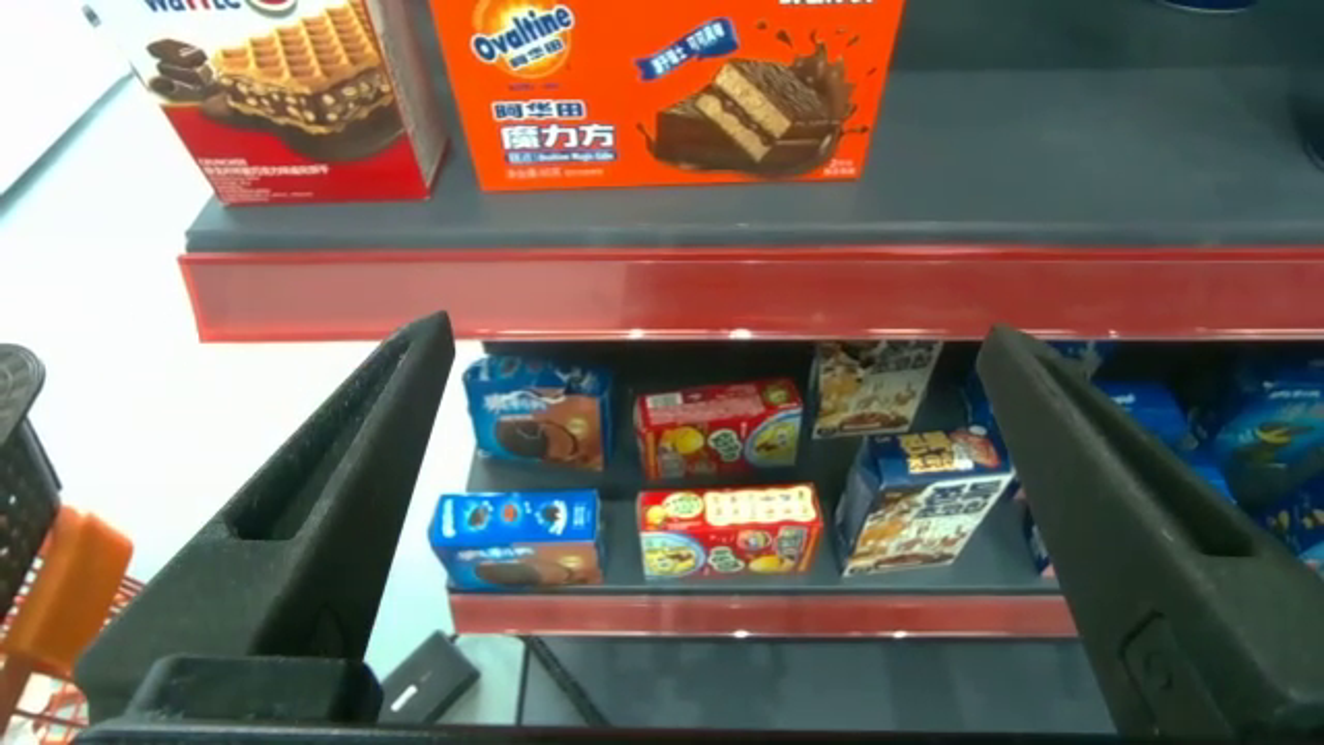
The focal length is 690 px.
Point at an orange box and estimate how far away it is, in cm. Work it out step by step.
Location: (663, 94)
Edges: (456, 95), (880, 95)
Size in the image = 880 − 456 = 424 px
True size ≈ 16.4 cm
Distance from the camera = focal length × true size / size in the image = 690 × 16.4 / 424 = 26.7 cm
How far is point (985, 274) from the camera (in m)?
0.280
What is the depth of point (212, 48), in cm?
24.8
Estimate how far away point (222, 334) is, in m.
0.302
